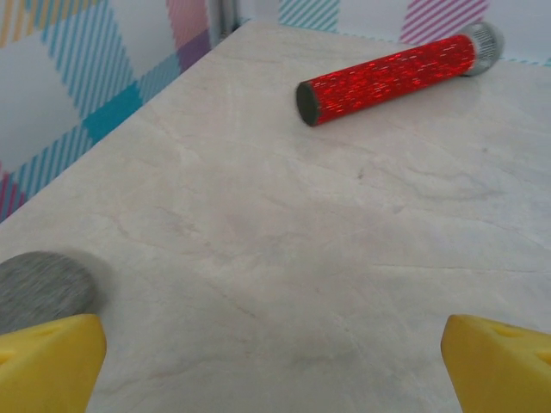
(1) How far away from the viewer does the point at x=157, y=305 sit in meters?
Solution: ~0.196 m
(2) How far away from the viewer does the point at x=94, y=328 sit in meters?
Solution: ~0.089 m
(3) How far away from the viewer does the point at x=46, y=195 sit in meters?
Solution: ~0.255 m
